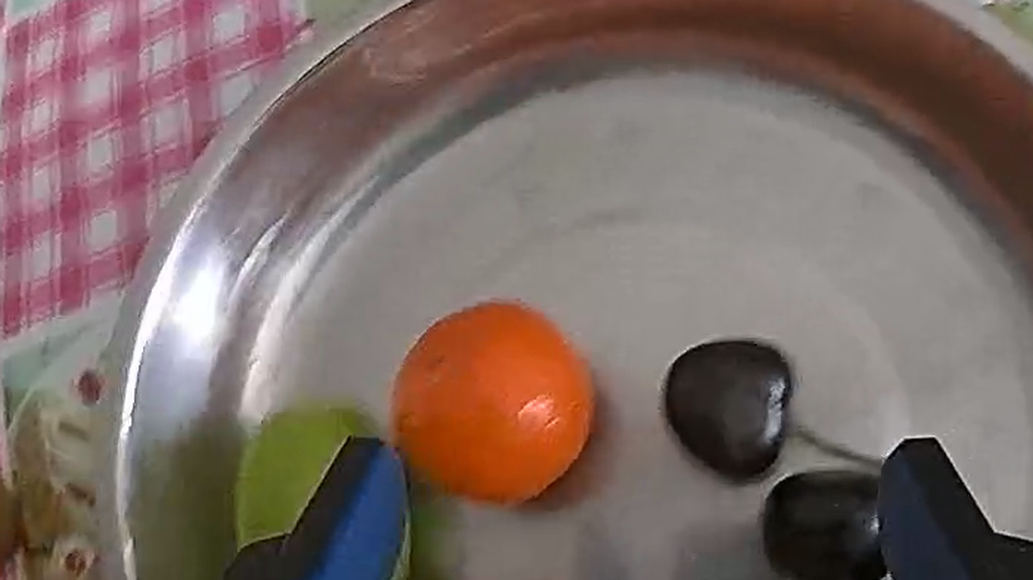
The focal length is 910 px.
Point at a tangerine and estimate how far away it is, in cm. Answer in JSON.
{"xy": [495, 396], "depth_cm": 16.6}
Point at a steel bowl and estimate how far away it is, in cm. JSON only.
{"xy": [667, 136], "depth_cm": 21.8}
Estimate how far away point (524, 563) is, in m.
0.188
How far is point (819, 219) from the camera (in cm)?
20.6
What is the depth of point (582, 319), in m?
0.207
